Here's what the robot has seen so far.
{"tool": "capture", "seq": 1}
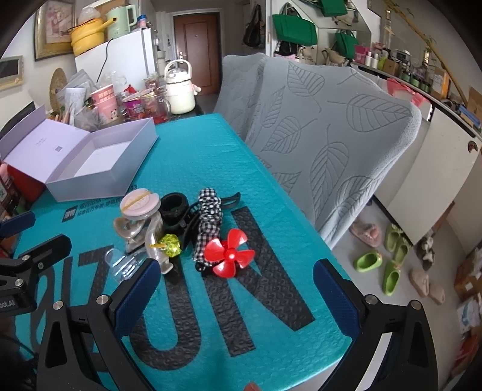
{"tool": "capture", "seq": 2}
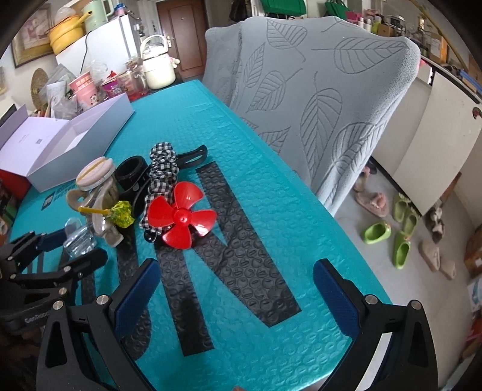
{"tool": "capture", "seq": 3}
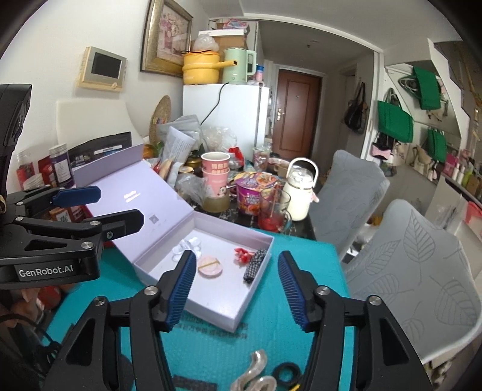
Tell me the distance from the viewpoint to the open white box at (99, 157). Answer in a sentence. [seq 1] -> I'd say 38.8cm.
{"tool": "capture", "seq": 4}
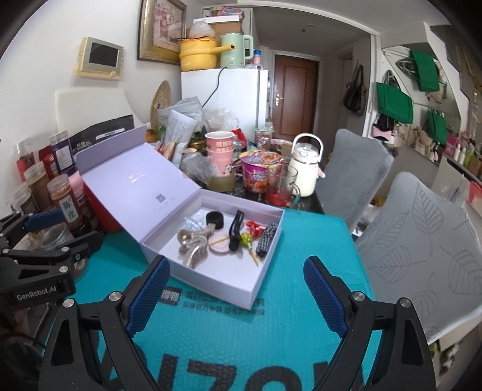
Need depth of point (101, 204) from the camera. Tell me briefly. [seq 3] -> Looks like 33.7cm.
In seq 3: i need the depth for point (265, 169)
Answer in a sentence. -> That's 89.3cm.
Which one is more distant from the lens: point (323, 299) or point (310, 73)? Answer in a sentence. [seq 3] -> Point (310, 73) is the farther one.
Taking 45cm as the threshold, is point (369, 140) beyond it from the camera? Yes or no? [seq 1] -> No.
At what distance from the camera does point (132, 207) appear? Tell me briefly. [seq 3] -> Depth: 38.0cm.
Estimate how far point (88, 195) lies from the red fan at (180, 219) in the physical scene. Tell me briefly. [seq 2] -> Estimated: 11.8cm.
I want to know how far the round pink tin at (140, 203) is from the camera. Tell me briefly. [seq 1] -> About 20.7cm from the camera.
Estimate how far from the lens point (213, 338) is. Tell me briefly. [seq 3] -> Roughly 25.7cm.
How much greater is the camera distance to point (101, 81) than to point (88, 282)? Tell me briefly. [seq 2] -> 35.9cm more distance.
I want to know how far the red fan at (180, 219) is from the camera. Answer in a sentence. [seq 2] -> I'd estimate 14.0cm.
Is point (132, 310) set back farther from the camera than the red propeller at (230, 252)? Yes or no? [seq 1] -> No.
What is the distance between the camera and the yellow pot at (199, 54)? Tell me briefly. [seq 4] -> Close to 76.1cm.
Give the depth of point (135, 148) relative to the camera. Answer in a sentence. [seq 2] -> The depth is 25.2cm.
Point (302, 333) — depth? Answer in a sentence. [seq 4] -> I'd estimate 23.2cm.
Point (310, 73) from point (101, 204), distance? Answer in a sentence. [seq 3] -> My estimate is 402.4cm.
